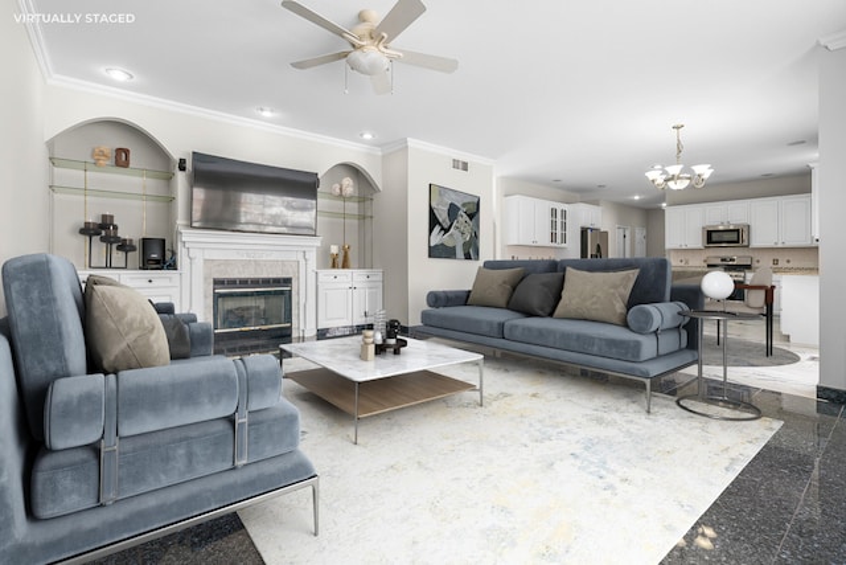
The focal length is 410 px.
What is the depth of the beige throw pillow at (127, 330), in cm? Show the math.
Opposite edges: (108, 277), (108, 373)
True size: about 31.6 cm
Apparent size = 373 - 277 = 96 px
Distance from the camera = focal length * true size / apparent size = 410 * 31.6 / 96 = 135.0 cm
